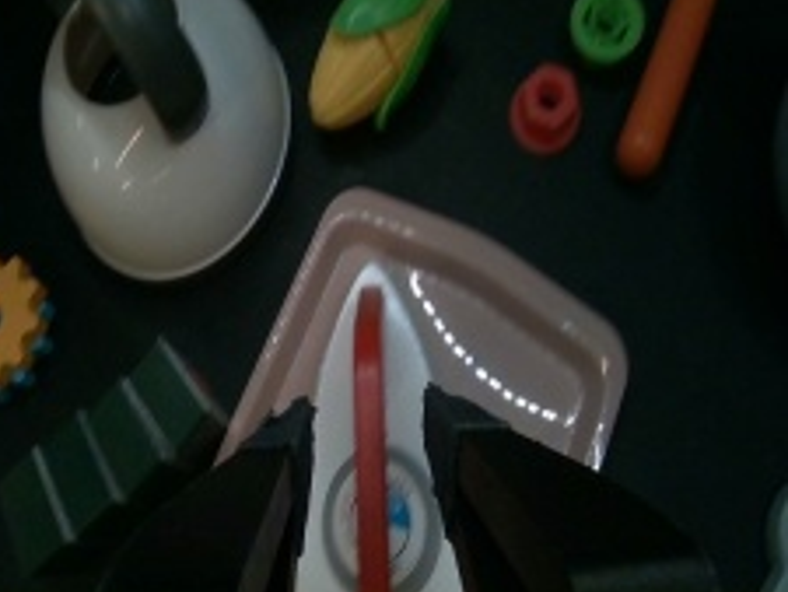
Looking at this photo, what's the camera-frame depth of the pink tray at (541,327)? Around 0.245 metres.
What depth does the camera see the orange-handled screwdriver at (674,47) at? Around 0.257 metres.
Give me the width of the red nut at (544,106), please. Around 0.032 metres.
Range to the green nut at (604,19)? Around 0.269 metres.
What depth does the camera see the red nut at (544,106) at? Around 0.272 metres.
